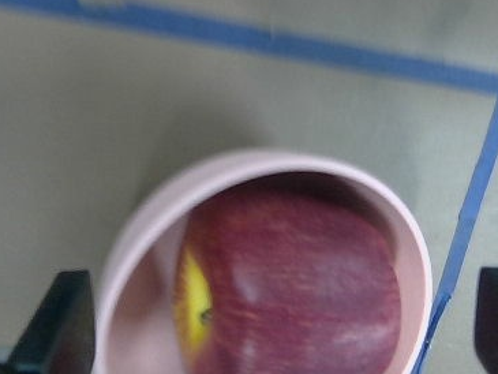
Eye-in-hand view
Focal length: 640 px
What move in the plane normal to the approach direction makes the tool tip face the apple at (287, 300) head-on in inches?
Move the gripper 0.1 inches to the right and 0.9 inches down.
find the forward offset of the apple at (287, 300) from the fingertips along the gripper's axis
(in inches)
Estimated 1.5 inches.
